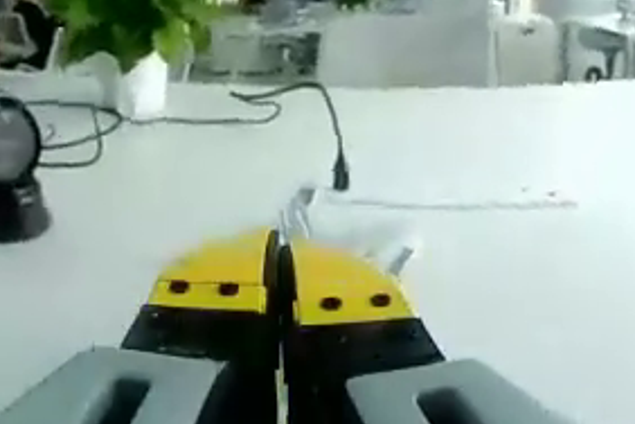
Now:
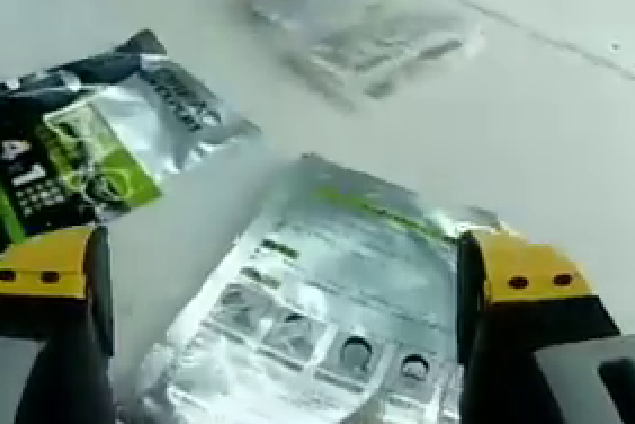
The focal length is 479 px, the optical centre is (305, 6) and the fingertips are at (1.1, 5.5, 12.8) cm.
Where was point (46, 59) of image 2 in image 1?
[27, 374]
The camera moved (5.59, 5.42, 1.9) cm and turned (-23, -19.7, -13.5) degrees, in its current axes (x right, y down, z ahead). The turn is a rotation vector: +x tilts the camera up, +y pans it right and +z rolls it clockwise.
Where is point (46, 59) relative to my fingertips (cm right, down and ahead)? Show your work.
Same point in image 1: (27, 374)
Lens distortion: too large to triangulate
Estimated depth: about 27.1 cm
Right of the camera: about -16.5 cm
Down from the camera: about 3.4 cm
From the fingertips = (right, down, depth) - fingertips = (-16.5, 3.4, 27.1) - (1.1, 5.5, 12.8) = (-17.6, -2.1, 14.3) cm
If I closed now, would that point be between the fingertips? no
